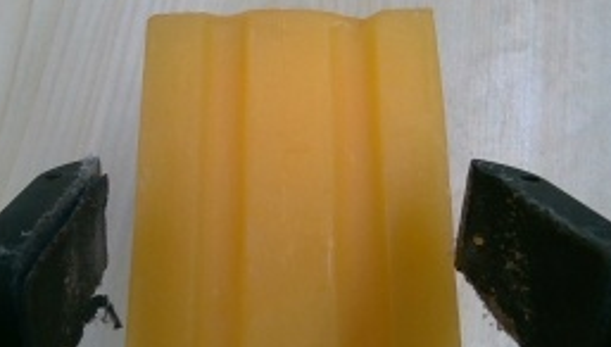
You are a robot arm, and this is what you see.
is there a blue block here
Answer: No.
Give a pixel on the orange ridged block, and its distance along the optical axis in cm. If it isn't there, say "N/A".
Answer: 293,231, 11 cm
